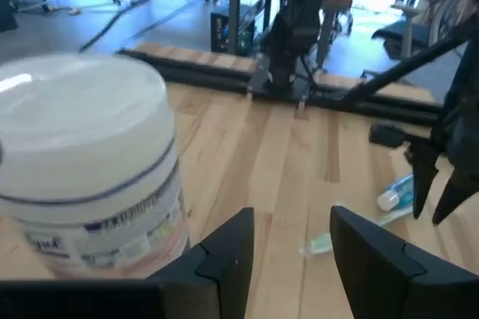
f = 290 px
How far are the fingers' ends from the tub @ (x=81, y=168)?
3.9 in
